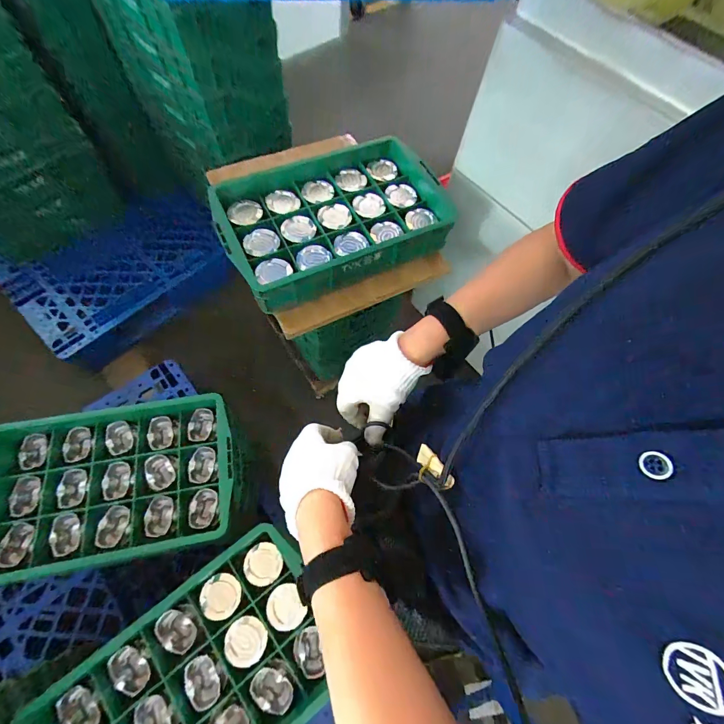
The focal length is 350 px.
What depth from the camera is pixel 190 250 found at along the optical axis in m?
1.368

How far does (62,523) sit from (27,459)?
6.84 inches

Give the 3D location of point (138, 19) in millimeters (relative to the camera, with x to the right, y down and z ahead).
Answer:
(-554, -848, 862)

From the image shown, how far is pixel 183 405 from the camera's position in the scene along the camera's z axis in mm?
811

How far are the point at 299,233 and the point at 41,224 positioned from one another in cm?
109.9

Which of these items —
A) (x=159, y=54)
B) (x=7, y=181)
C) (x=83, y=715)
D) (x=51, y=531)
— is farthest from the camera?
(x=7, y=181)

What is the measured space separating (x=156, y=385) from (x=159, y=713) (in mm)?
858

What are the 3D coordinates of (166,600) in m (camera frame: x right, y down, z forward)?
(-0.372, 0.455, 0.662)

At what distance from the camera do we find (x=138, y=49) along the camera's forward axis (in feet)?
3.114

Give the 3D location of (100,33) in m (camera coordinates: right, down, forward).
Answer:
(-0.717, -0.900, 0.953)

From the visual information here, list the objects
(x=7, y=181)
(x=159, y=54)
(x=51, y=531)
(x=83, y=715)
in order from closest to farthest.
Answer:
(x=83, y=715) → (x=51, y=531) → (x=159, y=54) → (x=7, y=181)

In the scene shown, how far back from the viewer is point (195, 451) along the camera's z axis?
0.824 m

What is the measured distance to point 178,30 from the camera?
0.830m

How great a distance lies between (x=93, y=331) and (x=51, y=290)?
0.688ft

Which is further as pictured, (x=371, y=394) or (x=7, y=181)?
(x=7, y=181)

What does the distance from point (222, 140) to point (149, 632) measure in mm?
1379

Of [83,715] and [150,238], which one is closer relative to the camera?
[83,715]

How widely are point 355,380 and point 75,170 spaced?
1.422 metres

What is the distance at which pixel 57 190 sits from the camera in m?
1.187

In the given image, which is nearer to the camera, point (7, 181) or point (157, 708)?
point (157, 708)

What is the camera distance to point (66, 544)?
0.737m

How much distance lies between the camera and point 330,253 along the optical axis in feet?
2.510

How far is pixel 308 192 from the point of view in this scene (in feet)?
2.745
